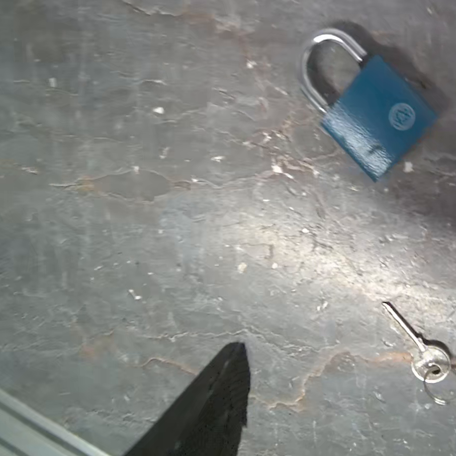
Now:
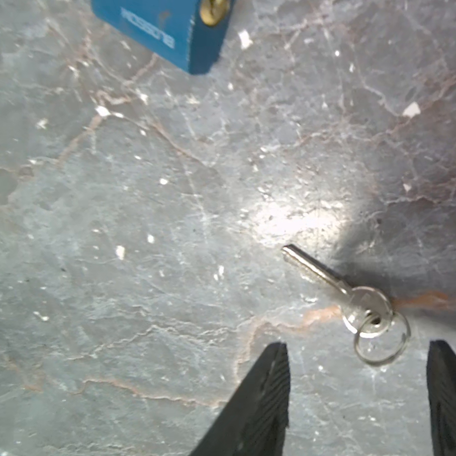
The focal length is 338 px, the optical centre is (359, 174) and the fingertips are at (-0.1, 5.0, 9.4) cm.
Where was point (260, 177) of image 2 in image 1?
[384, 252]
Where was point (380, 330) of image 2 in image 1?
[437, 379]
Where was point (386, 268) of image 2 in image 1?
[454, 337]
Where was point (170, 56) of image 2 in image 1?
[366, 169]
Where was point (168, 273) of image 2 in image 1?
[277, 294]
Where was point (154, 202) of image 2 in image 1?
[289, 242]
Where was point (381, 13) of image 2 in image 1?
out of view
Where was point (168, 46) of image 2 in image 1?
[370, 165]
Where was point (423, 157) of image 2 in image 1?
out of view
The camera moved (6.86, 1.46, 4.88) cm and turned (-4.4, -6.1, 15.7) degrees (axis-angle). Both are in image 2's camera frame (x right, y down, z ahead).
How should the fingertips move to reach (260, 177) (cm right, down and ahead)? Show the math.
Same point in image 1: (384, 252)
Lens distortion: small
With the camera's turn undone = (384, 252) rotated by (4.4, 6.1, -15.7) degrees = (436, 212)
Disparity in x = 436 − 260 = 176 px
Pixels from centre = 436 − 359 = 77 px
Depth = (focal length × move right − pixels from centre × move ahead) / disparity = (338 × 6.86 − 77 × 4.88) / 176 = (2318.68 − 375.76) / 176 = 1942.92 / 176 = 11.0 cm
Right of the camera = (x − centre x) × depth / focal length = (260 − 359) × 11.0 / 338 = -3.2 cm
Down from the camera = (y − centre y) × depth / focal length = (177 − 174) × 11.0 / 338 = 0.1 cm
From the fingertips = (right, down, depth) − fingertips = (-3.2, 0.1, 11.0) − (-0.1, 5.0, 9.4) = (-3.1, -4.9, 1.6) cm
Would closing now pinch that exact spot? no
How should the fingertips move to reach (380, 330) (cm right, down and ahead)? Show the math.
Same point in image 1: (437, 379)
Lens distortion: small
With the camera's turn undone = (437, 379) rotated by (4.4, 6.1, -15.7) degrees = (521, 319)
Disparity in x = 521 − 380 = 141 px
Pixels from centre = 521 − 359 = 162 px
Depth = (focal length × move right − pixels from centre × move ahead) / disparity = (338 × 6.86 − 162 × 4.88) / 141 = (2318.68 − 790.56) / 141 = 1528.12 / 141 = 10.8 cm
Right of the camera ≈ 0.7 cm
Down from the camera ≈ 4.7 cm
From the fingertips = (right, down, depth) − fingertips = (0.7, 4.7, 10.8) − (-0.1, 5.0, 9.4) = (0.8, -0.3, 1.4) cm
Would closing now pinch that exact spot? maybe
